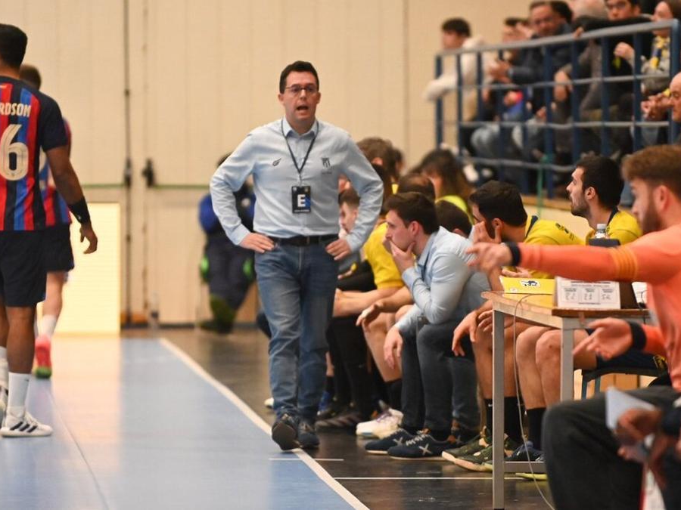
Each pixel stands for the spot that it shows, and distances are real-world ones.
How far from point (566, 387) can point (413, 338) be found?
13.4ft

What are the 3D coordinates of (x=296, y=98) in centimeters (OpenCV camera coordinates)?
(-19, -67, 1349)

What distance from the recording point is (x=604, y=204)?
11.5 m

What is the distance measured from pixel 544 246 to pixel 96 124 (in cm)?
1748

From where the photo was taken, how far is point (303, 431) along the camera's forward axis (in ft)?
44.1

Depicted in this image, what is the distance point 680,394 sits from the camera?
779 cm

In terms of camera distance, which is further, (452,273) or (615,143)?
(615,143)

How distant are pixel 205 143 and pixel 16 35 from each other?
40.8 ft

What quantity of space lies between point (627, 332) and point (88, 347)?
1359cm

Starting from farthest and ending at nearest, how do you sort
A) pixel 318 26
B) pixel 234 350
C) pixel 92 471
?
1. pixel 318 26
2. pixel 234 350
3. pixel 92 471

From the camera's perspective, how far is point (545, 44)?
1984 centimetres

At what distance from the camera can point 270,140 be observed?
1362cm

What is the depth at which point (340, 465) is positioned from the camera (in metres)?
12.9

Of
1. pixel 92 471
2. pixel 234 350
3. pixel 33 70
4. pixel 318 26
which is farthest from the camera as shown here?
pixel 318 26

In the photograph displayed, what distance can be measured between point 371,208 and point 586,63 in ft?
16.1

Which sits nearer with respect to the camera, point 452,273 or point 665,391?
point 665,391

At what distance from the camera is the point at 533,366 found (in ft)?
37.1

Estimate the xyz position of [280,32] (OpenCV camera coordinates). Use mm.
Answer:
(-500, -1857, 26084)

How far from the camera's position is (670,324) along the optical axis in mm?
8022

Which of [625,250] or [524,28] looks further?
[524,28]

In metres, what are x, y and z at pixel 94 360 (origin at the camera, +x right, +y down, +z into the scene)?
(-1.59, 0.68, 20.20)

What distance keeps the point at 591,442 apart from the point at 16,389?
18.9 ft

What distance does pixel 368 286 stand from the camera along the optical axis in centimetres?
1544
